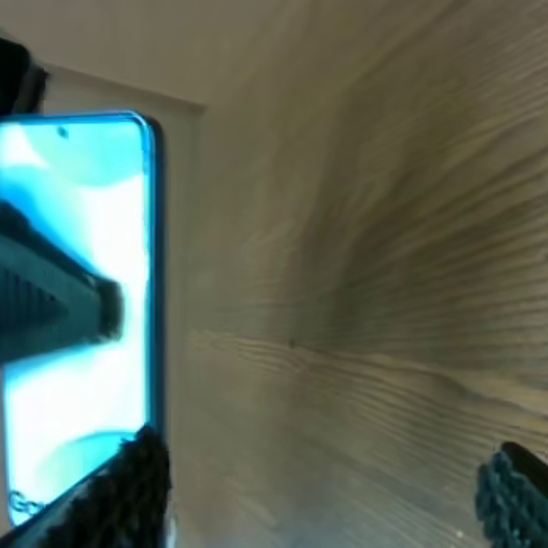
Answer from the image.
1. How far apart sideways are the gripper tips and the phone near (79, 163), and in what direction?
Left 8.3 cm.
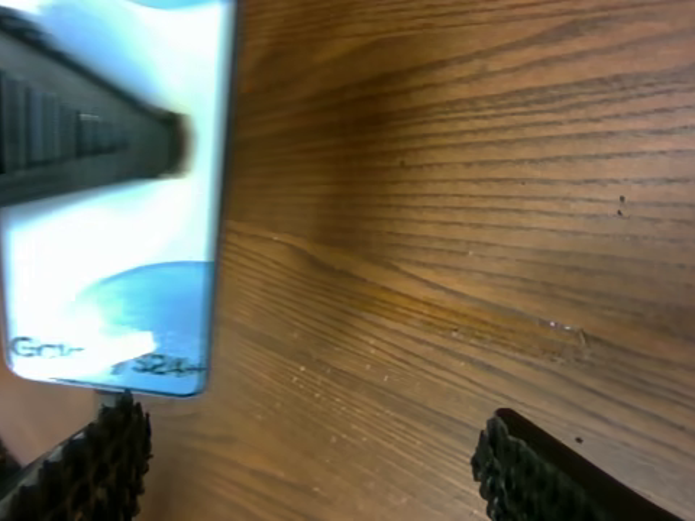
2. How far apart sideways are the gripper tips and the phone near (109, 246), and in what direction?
Left 7.5 cm.
